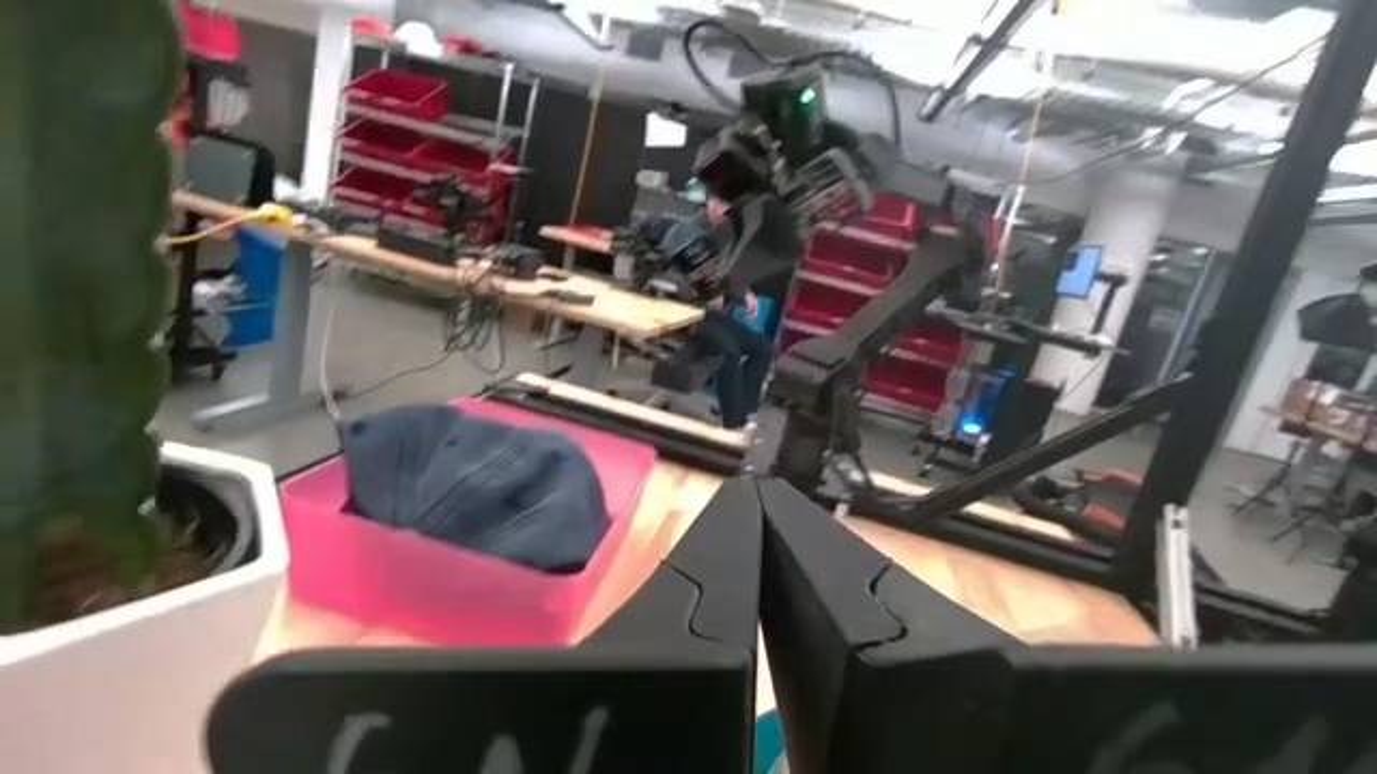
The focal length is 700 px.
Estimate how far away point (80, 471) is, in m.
0.195
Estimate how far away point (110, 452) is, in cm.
19.8
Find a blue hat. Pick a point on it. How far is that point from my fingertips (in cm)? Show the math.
Where the fingertips would meet: at (758, 515), depth ~ 11.0 cm
Blue hat: at (465, 480), depth ~ 44.3 cm
Forward = object depth - fingertip depth = 44.3 - 11.0 = 33.3 cm
Right of the fingertips ~ -15.5 cm
Down from the fingertips ~ 3.7 cm
Distance = sqrt(forward**2 + right**2 + down**2) = sqrt(33.3**2 + (-15.5)**2 + 3.7**2) = 36.9 cm
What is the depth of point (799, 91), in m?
0.591
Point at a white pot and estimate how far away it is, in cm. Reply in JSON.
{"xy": [117, 676], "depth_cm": 18.1}
